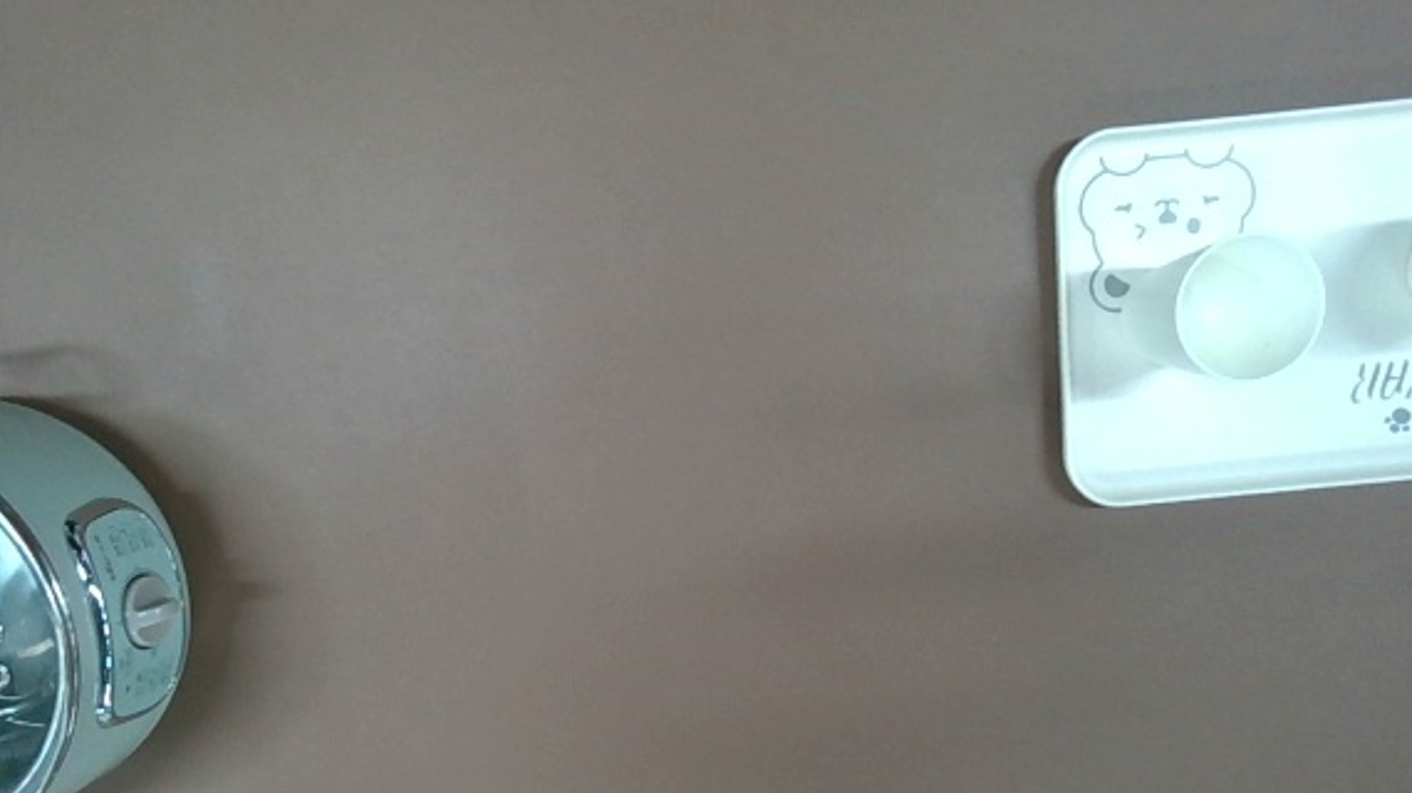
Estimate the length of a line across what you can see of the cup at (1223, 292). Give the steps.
Actual size ~ 7.3 cm
Opposite edges: (1223, 241), (1223, 377)
Apparent size = 377 - 241 = 136 px
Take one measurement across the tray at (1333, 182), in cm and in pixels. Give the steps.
Actual size ~ 22.1 cm
Opposite edges: (1239, 117), (1255, 491)
Apparent size = sqrt((1255 - 1239)**2 + (491 - 117)**2) = 374 px
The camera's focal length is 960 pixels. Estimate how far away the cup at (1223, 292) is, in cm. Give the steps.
Distance = focal length * actual size / apparent size = 960 * 7.3 / 136 = 51.5 cm
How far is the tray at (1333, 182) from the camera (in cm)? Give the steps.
Distance = focal length * actual size / apparent size = 960 * 22.1 / 374 = 56.7 cm
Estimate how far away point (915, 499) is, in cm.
59.2
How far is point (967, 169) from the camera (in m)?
0.564
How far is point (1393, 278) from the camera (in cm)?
56.8
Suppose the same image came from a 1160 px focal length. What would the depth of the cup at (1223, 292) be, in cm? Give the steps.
Distance = focal length * actual size / apparent size = 1160 * 7.3 / 136 = 62.3 cm
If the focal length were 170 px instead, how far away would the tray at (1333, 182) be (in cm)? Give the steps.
Distance = focal length * actual size / apparent size = 170 * 22.1 / 374 = 10.0 cm
